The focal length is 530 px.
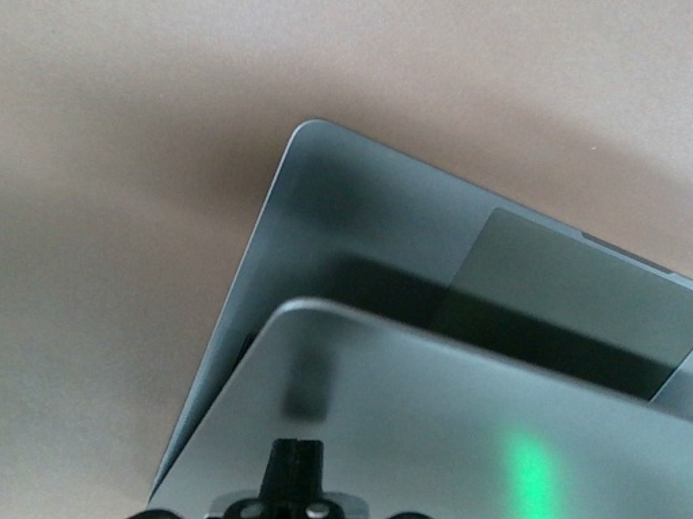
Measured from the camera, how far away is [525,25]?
0.187 meters

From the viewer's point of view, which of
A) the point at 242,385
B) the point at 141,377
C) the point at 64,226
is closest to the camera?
the point at 242,385

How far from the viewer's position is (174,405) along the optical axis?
0.236 metres

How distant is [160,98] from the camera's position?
179mm

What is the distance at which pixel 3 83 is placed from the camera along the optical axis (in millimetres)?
170

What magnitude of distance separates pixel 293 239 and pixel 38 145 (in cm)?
9.6

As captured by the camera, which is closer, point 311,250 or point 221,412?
point 221,412

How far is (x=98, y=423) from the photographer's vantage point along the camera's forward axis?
0.234 meters

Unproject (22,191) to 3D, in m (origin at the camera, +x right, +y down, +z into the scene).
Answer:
(-0.117, -0.025, 0.186)

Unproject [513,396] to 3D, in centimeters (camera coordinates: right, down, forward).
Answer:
(5.6, 4.6, 17.8)

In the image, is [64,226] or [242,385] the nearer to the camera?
[242,385]

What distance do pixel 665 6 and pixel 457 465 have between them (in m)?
0.184

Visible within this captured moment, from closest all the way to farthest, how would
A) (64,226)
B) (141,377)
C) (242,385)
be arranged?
(242,385)
(64,226)
(141,377)

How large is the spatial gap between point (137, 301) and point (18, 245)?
0.158 feet

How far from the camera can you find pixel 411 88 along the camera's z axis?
191 mm

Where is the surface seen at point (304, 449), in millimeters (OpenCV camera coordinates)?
(-12, 55, 151)

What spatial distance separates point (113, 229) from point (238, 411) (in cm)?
8.4

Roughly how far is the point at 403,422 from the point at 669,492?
0.130 metres

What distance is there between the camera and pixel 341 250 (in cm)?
21.0

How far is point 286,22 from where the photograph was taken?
175 millimetres

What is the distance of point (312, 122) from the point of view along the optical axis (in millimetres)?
188

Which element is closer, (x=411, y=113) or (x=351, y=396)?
(x=351, y=396)

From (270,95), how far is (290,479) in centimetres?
12.6
